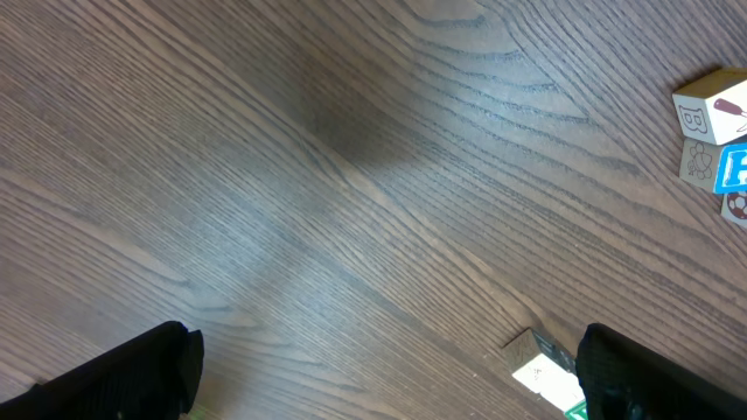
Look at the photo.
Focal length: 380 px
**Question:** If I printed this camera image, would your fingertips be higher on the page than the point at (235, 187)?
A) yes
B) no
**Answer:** B

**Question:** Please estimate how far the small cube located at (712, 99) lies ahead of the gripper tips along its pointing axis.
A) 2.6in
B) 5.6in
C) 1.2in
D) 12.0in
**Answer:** B

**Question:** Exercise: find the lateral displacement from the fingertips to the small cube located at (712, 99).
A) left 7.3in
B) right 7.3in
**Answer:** B

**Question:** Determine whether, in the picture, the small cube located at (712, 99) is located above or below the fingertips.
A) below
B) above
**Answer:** B

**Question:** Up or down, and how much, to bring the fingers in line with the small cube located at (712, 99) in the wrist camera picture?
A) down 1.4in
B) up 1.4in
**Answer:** B

